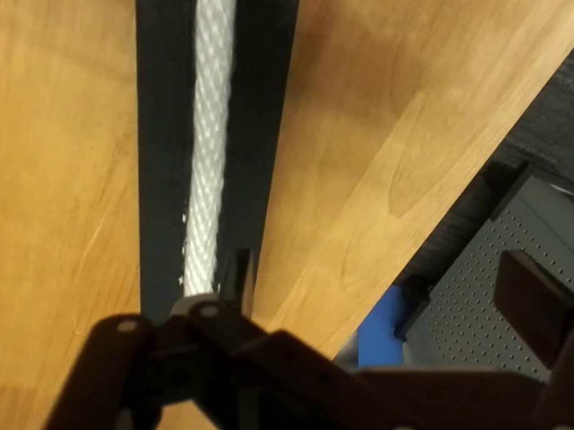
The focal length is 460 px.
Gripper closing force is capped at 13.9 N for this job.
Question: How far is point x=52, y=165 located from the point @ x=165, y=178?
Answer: 102 mm.

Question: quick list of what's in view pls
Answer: white rope, black strip, wooden tabletop, gripper, grey perforated panel, blue object

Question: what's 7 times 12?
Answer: 7 times 12 is 84.

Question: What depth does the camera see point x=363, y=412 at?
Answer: 73 mm.

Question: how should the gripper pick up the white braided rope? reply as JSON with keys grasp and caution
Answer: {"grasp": "close the jaws across the rope, at right angles to its length", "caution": "lift gently so the black strip underneath isn't dragged along"}

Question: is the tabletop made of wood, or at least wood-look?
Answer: yes, it has wood grain

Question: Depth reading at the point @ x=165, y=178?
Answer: 233 mm.

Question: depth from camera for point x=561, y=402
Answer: 75 mm.

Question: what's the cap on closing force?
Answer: 13.9 N

